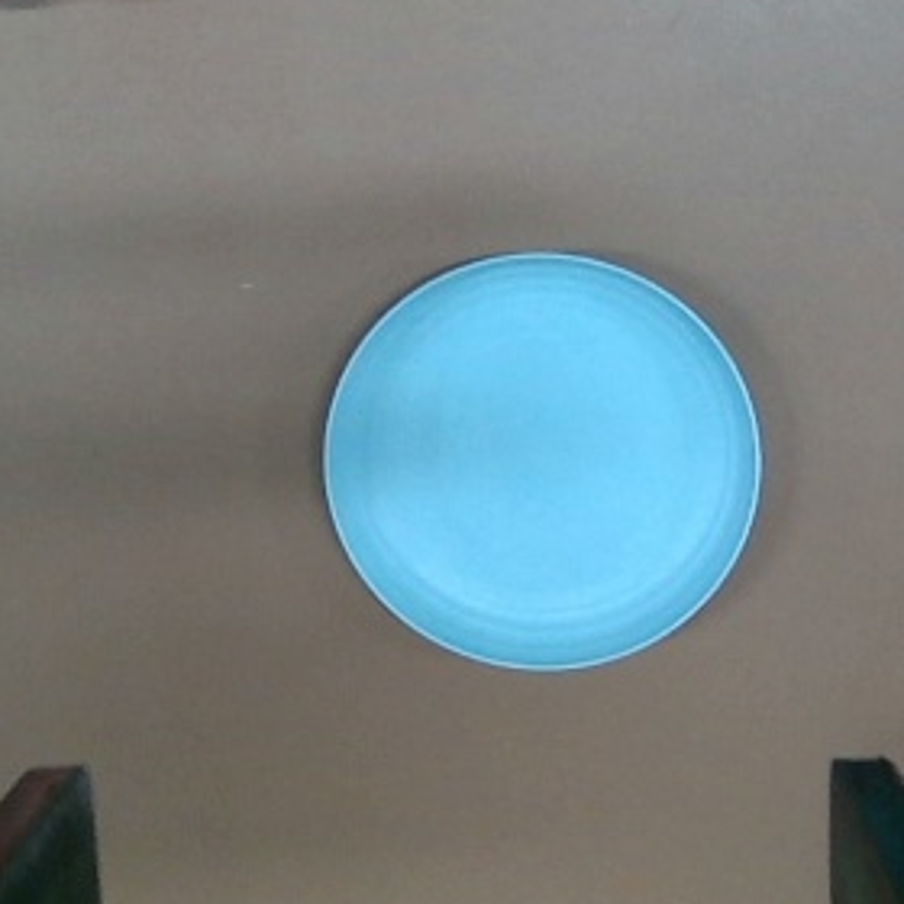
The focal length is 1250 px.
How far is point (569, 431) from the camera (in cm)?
59.4
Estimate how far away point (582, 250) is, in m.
0.578
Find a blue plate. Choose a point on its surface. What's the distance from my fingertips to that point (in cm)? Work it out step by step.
Where the fingertips would meet: at (468, 779), depth: about 16.4 cm
Blue plate: at (537, 460), depth: about 59.7 cm
Forward = object depth - fingertip depth = 59.7 - 16.4 = 43.3 cm
Right of the fingertips: about 0.5 cm
Down from the fingertips: about 0.5 cm
Straight-line distance = sqrt(forward^2 + right^2 + down^2) = sqrt(43.3^2 + 0.5^2 + 0.5^2) = 43.3 cm
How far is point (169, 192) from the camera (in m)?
0.576
